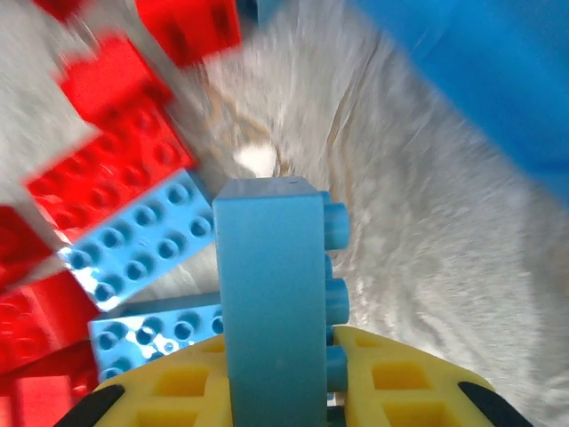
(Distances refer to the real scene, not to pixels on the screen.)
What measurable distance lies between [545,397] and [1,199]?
0.943 ft

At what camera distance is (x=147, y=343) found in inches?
5.84

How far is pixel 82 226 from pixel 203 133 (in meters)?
0.07

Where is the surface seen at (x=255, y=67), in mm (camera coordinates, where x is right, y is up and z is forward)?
(-14, 67, 159)

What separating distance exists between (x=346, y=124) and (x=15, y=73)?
0.15m

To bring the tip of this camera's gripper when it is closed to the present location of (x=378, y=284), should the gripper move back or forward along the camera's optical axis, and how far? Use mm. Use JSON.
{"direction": "forward", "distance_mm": 77}

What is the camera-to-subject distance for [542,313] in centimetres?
17.6

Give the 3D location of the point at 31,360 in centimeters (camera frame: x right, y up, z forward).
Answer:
(-10.8, -6.2, 14.6)

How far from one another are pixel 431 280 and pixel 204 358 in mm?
134

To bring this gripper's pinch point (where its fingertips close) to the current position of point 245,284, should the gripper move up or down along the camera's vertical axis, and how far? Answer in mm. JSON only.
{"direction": "up", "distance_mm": 23}

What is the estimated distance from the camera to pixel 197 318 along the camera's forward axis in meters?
0.15

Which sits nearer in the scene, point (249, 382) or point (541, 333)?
point (249, 382)

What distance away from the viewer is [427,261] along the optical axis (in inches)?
6.73

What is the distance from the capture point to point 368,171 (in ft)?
0.54

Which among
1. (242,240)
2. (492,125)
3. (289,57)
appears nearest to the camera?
(242,240)

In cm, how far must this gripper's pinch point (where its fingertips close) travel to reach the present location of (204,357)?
2.7

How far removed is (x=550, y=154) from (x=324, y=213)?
110mm

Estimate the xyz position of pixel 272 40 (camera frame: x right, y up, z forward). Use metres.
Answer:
(-0.006, 0.079, 0.158)

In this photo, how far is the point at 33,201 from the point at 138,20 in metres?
0.10

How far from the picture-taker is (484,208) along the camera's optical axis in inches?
6.68

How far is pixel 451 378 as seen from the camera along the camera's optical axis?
0.207ft

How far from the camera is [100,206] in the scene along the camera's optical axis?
0.465 feet

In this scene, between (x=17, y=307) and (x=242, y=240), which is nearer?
(x=242, y=240)

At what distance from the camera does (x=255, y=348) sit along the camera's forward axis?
0.06 m

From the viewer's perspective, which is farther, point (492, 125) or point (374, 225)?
point (374, 225)

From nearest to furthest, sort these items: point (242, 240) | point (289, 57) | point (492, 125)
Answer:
point (242, 240) → point (492, 125) → point (289, 57)

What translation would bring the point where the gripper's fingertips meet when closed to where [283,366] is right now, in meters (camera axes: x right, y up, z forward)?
(-0.002, 0.007, -0.029)
